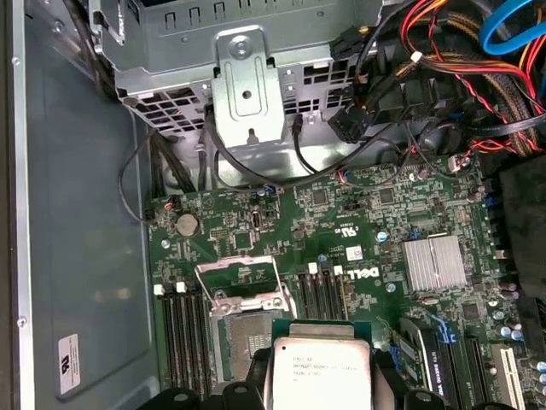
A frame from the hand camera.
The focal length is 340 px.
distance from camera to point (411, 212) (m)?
roughly 0.296 m
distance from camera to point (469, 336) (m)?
roughly 0.275 m
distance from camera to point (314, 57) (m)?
roughly 0.238 m
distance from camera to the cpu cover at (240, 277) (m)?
roughly 0.304 m
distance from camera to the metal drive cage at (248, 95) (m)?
roughly 0.239 m
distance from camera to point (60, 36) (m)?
roughly 0.229 m
